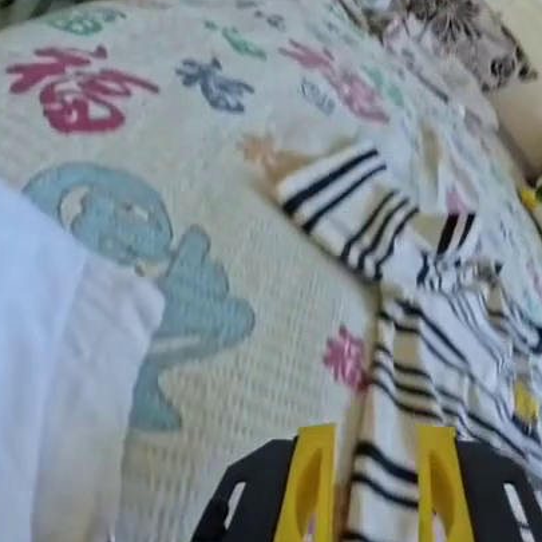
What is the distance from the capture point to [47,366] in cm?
13.3

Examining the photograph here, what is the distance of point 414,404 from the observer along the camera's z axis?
0.268 meters

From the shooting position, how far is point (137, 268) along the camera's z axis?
217 mm

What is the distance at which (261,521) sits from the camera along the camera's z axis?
7.3cm

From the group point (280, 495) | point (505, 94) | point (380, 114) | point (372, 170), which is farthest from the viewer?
point (505, 94)

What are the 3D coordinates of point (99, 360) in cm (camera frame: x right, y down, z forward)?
(-7.3, 3.2, 15.2)

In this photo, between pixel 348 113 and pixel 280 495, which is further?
pixel 348 113

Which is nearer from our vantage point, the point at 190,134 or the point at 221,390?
the point at 221,390

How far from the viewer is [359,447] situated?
218 mm

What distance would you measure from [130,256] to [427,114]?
85.9 centimetres

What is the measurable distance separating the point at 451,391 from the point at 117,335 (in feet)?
0.933

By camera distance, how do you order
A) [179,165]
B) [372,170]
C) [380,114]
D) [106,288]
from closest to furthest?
[106,288]
[179,165]
[372,170]
[380,114]

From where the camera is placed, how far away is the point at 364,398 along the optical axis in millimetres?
247

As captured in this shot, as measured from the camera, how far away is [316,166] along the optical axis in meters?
0.371

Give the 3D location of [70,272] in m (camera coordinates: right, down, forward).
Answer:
(-0.087, -0.005, 0.161)

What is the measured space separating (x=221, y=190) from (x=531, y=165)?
201.1 cm

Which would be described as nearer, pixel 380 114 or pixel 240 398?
pixel 240 398

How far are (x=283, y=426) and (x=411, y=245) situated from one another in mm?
256

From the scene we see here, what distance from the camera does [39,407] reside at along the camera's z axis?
120 mm

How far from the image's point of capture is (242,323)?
22.9 cm

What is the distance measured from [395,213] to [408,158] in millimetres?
201

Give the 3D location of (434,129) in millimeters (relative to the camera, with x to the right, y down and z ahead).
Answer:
(334, -340, 800)

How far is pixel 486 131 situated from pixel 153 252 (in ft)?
4.820
